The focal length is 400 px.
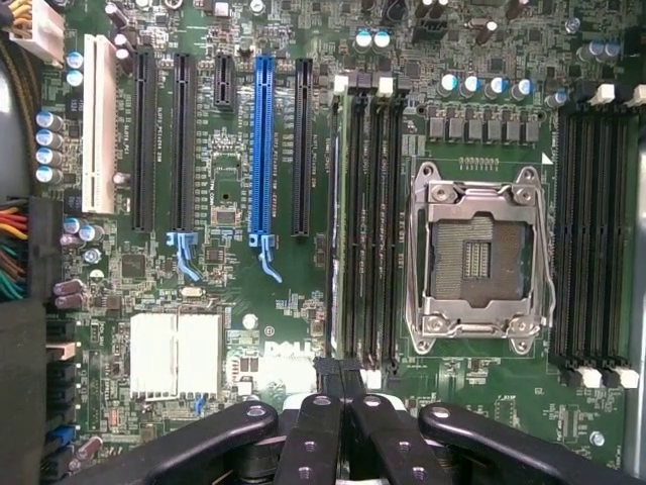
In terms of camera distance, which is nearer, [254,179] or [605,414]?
[254,179]

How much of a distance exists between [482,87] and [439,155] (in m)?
0.044

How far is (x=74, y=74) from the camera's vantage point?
0.195 m

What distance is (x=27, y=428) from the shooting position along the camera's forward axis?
173 millimetres

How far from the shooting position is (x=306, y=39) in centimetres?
20.9

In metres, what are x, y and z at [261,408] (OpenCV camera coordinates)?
(-0.015, 0.041, 0.100)

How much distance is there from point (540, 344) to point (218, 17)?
24.7cm

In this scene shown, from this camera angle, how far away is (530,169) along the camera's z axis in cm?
21.5

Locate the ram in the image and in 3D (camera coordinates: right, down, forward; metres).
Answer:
(335,232), at (0.007, -0.008, 0.211)

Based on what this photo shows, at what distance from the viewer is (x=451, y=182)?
8.28 inches

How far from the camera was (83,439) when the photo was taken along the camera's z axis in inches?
8.23

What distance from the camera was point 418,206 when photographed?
21.1cm

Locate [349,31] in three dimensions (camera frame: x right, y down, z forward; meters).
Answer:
(0.015, -0.114, 0.210)

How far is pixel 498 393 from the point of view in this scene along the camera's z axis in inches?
8.61

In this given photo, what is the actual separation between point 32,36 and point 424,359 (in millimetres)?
249

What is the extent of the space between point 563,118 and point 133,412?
0.280m
